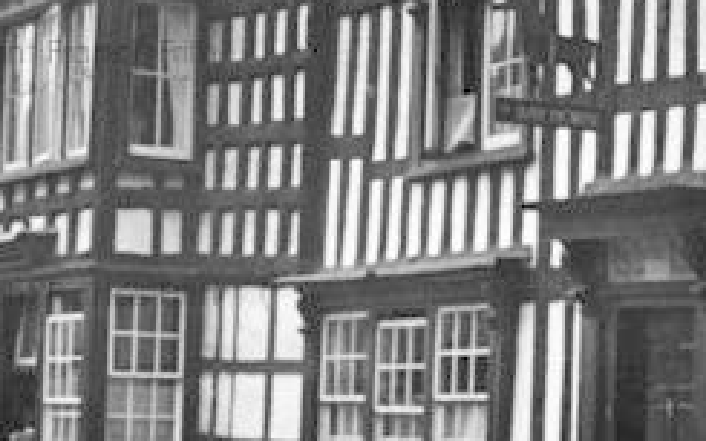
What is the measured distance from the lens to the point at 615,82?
16.5 metres

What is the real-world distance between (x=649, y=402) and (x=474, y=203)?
284 centimetres

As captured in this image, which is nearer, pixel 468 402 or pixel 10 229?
pixel 468 402

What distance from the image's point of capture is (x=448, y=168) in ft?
60.2

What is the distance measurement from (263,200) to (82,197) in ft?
7.21

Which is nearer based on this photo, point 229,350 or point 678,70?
point 678,70

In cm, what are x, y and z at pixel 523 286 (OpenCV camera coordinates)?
(144, 56, 1738)

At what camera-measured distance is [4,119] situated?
961 inches

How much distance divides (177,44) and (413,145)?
438 centimetres

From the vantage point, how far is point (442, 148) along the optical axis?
61.4 ft

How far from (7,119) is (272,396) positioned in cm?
551

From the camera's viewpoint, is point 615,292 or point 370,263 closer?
point 615,292

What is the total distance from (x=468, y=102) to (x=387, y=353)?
8.31ft

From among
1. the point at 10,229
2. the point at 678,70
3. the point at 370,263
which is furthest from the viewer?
the point at 10,229

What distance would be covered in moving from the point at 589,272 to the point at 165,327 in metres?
6.87

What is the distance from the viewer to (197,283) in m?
22.0

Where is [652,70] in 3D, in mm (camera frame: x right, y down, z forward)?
(2351, -1180, 16088)

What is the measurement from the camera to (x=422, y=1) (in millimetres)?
18997

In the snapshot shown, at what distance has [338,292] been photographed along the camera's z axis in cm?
1979

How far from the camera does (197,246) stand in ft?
72.2

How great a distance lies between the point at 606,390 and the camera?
16307 mm

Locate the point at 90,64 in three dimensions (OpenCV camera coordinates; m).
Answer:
(-2.77, -1.64, 22.19)

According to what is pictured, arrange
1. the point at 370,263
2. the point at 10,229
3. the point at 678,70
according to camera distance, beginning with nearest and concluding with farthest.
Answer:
the point at 678,70, the point at 370,263, the point at 10,229
